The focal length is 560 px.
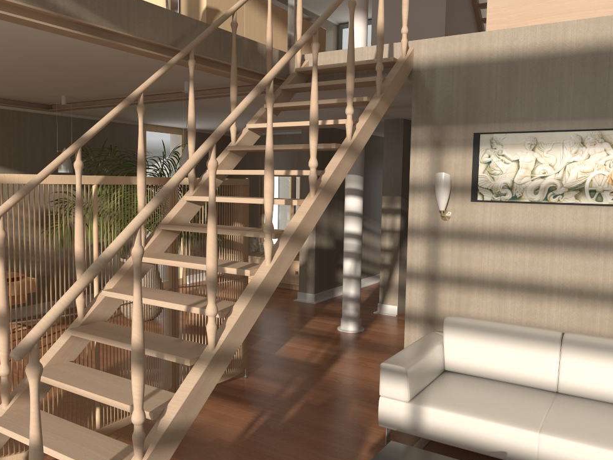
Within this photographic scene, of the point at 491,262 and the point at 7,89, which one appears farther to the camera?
the point at 7,89

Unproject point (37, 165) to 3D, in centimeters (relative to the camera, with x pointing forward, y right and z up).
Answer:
(651, -315, 75)

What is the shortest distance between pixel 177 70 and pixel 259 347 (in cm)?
270

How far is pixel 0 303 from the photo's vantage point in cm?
259

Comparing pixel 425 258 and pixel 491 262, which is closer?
pixel 491 262

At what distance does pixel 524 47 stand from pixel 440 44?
59cm

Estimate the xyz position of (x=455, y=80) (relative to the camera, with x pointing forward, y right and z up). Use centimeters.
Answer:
(404, 108, 109)

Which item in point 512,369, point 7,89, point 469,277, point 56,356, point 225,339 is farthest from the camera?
point 7,89

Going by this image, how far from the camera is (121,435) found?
353 cm

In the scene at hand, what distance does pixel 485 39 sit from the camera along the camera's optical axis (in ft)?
12.8

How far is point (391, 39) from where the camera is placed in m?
8.12

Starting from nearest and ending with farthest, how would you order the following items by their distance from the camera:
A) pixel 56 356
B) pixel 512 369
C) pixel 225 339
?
pixel 225 339, pixel 56 356, pixel 512 369

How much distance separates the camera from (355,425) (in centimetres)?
375

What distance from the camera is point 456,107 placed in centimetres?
404

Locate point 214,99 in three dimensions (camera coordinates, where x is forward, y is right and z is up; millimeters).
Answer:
(5330, -882, 1256)

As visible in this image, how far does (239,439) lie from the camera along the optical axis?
3506 millimetres

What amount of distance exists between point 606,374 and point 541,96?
181cm

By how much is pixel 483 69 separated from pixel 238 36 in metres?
1.79

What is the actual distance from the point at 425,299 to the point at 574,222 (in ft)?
3.90

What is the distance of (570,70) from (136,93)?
108 inches

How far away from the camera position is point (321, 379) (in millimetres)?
4601

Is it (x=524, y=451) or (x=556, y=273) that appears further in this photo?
(x=556, y=273)

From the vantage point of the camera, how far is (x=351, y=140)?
136 inches
